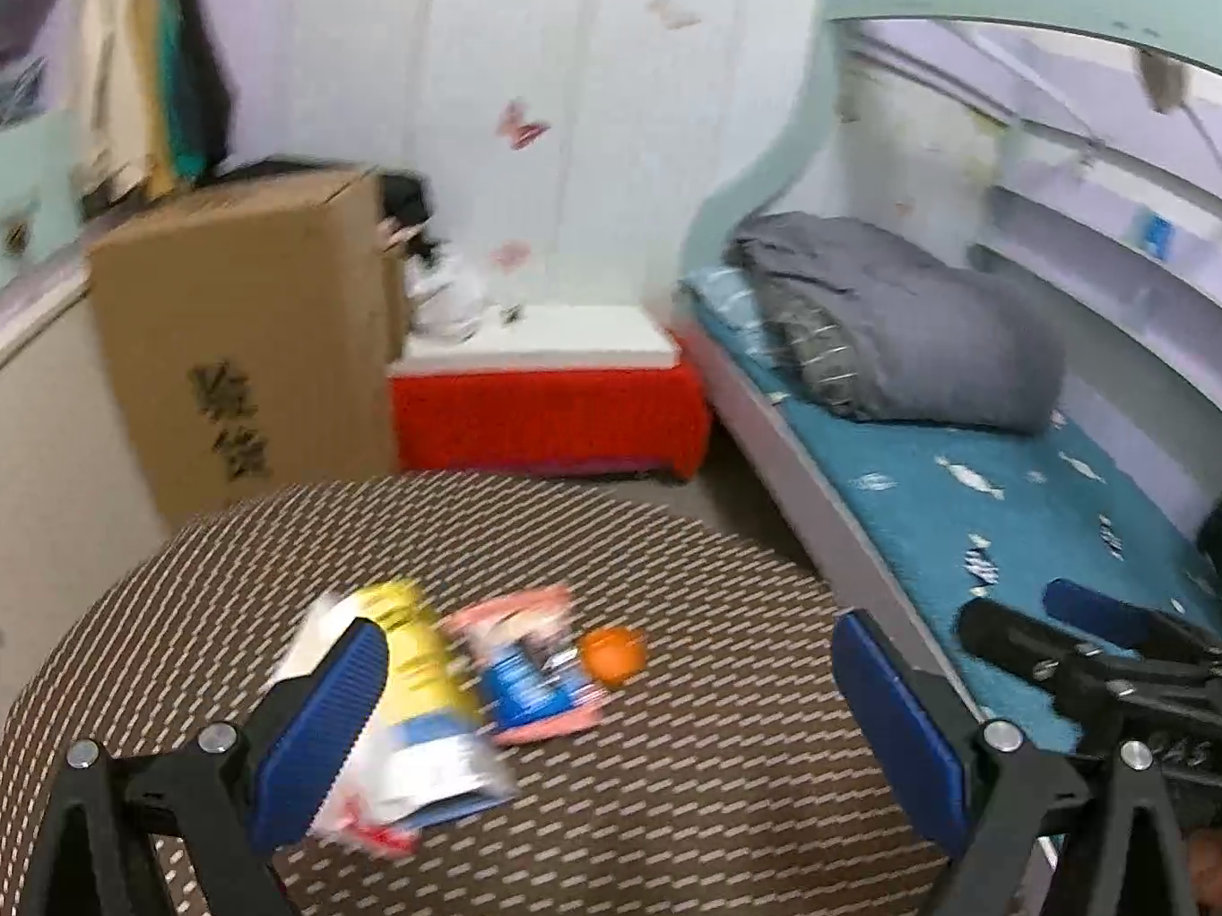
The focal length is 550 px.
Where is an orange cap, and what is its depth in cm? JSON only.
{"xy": [614, 653], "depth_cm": 27.2}
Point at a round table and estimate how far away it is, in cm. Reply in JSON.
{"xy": [693, 853], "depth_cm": 19.8}
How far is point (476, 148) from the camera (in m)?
1.206
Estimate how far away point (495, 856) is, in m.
0.188
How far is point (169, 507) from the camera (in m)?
0.807
